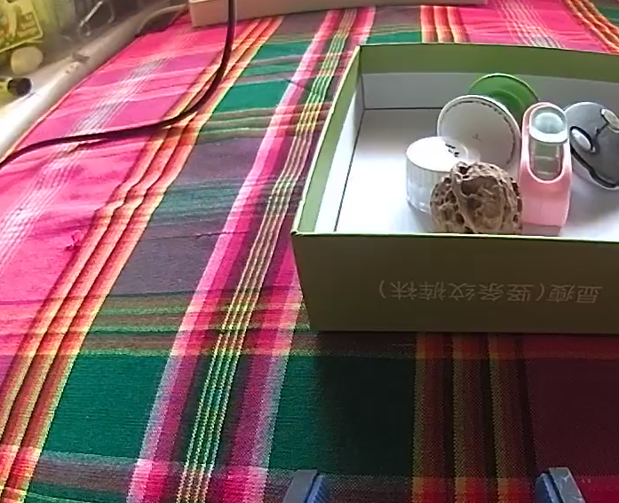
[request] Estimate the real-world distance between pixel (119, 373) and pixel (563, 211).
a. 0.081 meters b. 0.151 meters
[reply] b
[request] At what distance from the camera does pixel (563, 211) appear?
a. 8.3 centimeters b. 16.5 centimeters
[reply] b
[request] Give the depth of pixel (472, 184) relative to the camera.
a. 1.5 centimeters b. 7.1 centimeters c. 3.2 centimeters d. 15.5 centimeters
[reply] d
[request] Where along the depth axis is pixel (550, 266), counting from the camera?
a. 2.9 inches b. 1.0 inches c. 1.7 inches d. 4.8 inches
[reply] d
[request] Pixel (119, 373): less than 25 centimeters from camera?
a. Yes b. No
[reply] a
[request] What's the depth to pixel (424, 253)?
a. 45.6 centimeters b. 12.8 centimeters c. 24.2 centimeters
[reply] b
